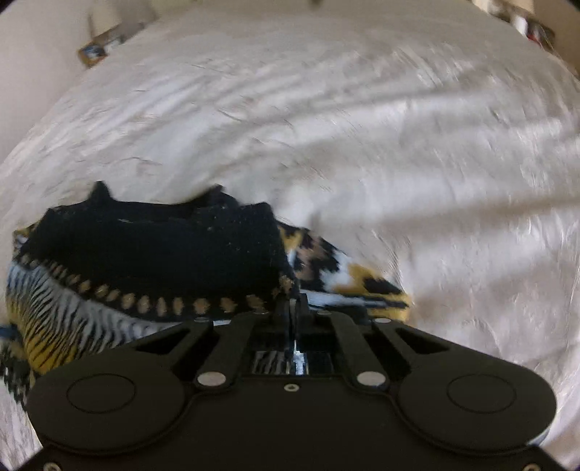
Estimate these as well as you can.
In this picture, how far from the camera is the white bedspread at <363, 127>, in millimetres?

255mm.

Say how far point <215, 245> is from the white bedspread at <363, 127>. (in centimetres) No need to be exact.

19cm.

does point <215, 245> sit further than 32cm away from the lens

No.

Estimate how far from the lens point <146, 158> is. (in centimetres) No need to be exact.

28cm.

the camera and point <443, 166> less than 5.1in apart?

No.

